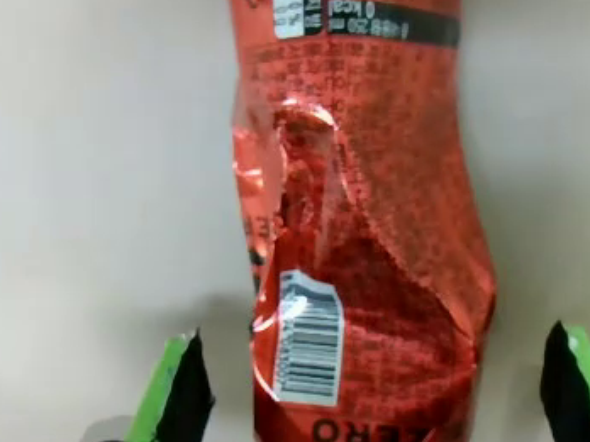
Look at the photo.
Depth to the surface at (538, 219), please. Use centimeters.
Roughly 14.7cm
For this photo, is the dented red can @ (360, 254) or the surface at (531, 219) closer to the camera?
The dented red can @ (360, 254)
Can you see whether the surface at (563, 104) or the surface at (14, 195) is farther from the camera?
The surface at (14, 195)
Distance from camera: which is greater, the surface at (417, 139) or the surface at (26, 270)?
The surface at (26, 270)
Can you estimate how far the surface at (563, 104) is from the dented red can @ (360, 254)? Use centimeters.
Roughly 7.1cm
